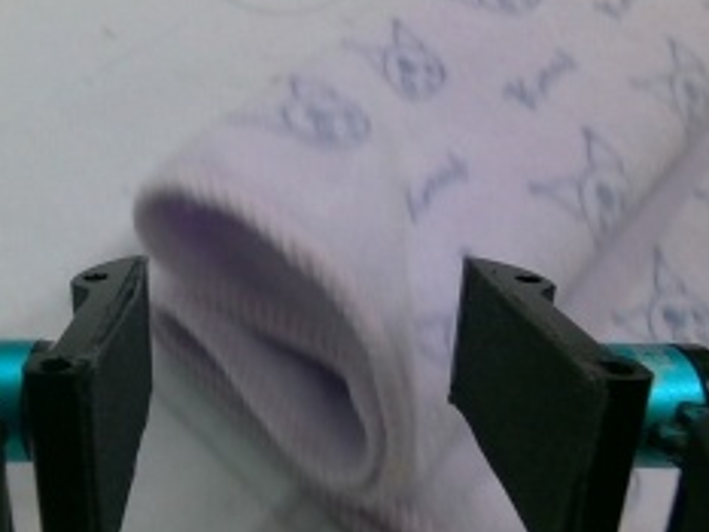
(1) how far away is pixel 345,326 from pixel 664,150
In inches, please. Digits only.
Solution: 5.3
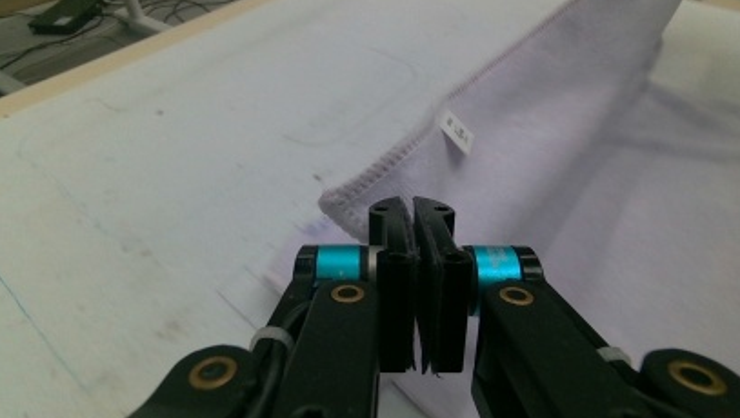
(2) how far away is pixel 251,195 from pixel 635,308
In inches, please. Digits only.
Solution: 9.2
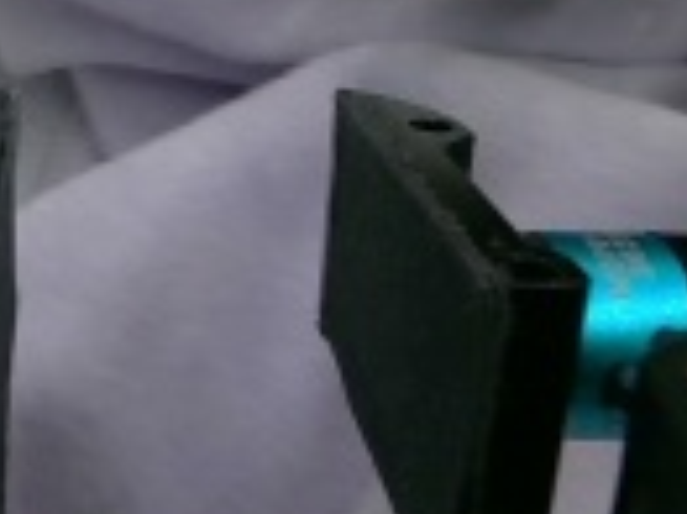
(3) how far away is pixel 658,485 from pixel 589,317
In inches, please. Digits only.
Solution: 0.5
